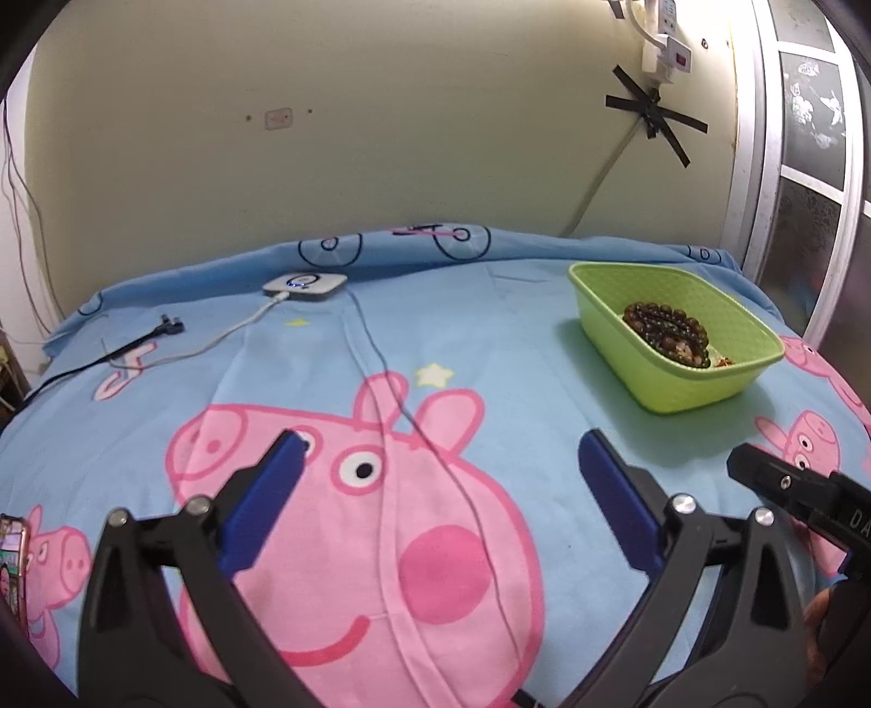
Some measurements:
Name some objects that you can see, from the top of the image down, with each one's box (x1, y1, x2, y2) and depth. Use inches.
green plastic basket: [569, 262, 784, 413], 6.9 in
white electronic device: [263, 272, 347, 300], 13.8 in

